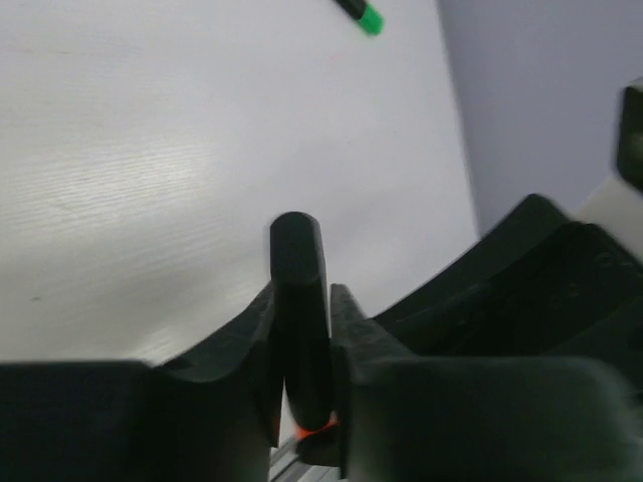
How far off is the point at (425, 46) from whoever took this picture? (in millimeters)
~557 mm.
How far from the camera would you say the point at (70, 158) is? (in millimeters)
~230 mm.
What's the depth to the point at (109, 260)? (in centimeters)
~24.2 cm.
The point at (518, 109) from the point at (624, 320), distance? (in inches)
~24.1 in.
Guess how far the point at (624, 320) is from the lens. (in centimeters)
~11.1 cm.
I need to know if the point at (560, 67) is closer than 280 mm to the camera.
No.
